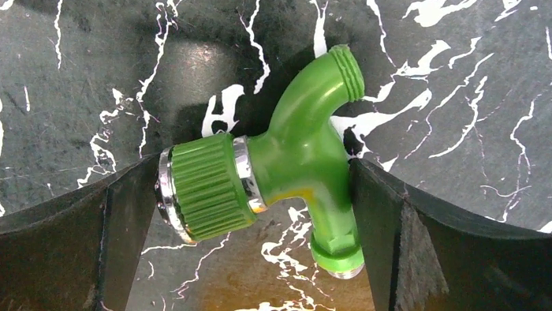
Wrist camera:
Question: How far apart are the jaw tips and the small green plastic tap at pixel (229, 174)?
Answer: 0.027 m, roughly.

